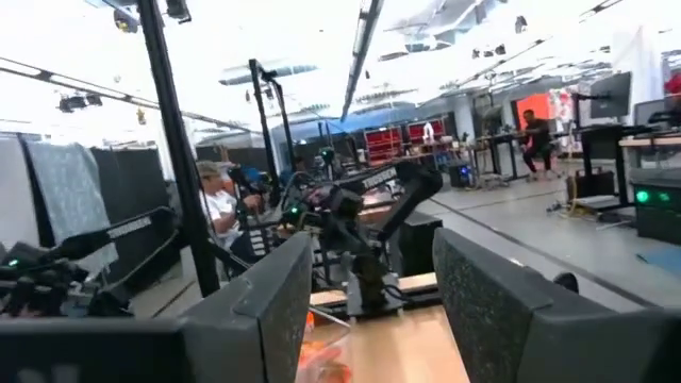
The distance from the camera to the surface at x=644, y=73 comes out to 410 cm.
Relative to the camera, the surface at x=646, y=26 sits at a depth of 403 cm.
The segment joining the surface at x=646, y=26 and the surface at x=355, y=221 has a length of 528 cm.
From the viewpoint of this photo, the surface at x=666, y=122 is 295 cm away.
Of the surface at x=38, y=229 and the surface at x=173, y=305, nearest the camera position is the surface at x=38, y=229.
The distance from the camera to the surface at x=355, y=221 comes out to 70 cm.
